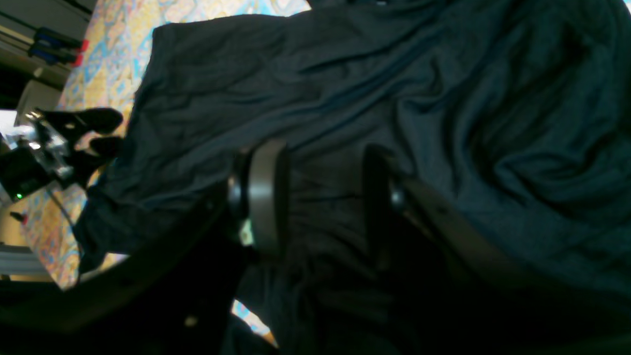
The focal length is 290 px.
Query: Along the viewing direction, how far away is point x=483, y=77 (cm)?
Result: 18.7cm
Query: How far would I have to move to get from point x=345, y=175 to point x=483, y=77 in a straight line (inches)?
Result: 4.4in
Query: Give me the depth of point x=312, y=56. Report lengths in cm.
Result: 27.3cm
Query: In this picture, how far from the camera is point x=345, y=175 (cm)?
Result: 22.3cm
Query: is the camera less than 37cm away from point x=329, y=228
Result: Yes
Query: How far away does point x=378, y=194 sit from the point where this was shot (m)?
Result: 0.102m
